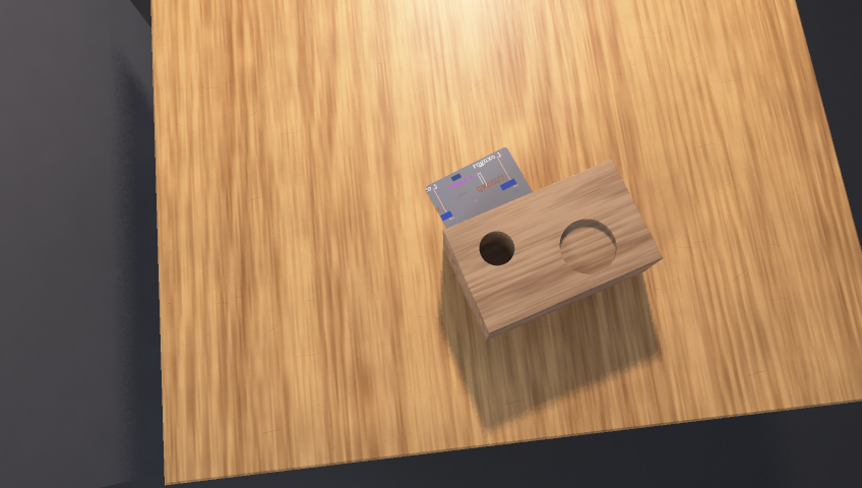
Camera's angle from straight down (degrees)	13
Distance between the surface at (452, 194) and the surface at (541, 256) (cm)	11.8
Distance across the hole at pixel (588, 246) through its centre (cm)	4.6
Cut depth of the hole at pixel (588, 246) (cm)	0.5
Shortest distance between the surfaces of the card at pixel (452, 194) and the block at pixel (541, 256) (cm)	0.5
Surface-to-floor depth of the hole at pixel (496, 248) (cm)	3.9
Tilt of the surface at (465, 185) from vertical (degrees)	90
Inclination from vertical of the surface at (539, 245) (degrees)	90
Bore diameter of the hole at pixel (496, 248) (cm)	2.9
